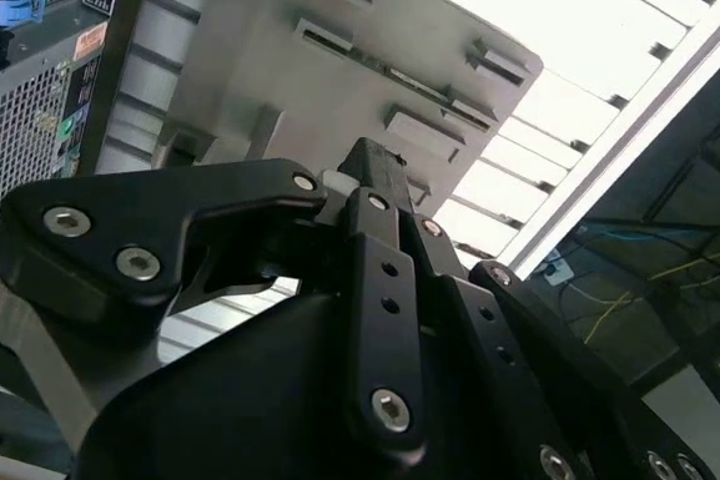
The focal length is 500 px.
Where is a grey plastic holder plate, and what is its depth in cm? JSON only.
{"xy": [313, 35], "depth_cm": 30.8}
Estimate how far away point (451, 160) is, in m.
0.354
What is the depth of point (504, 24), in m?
0.320
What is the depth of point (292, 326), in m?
0.083
